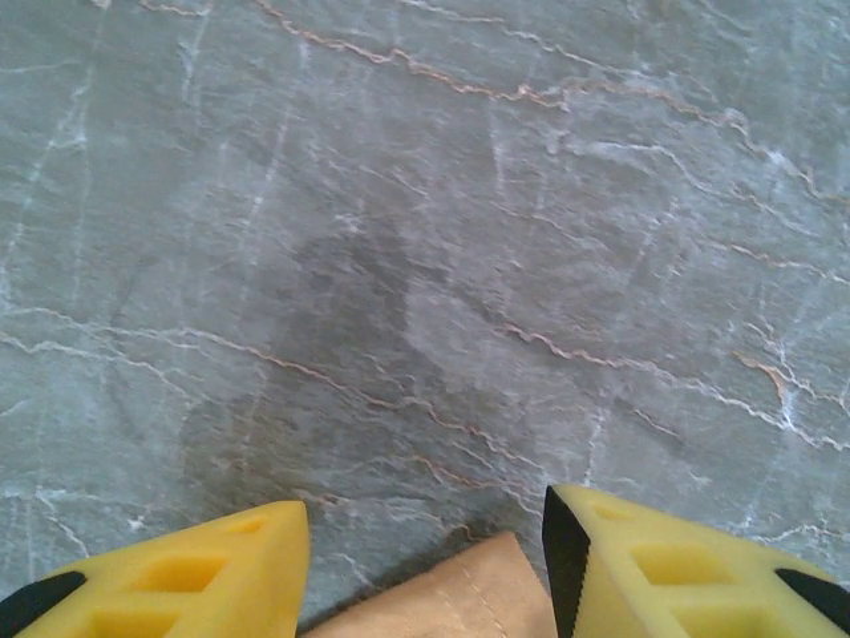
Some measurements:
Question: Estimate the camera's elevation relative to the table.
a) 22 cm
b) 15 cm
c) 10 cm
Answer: c)

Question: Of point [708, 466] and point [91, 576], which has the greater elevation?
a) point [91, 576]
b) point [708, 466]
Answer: a)

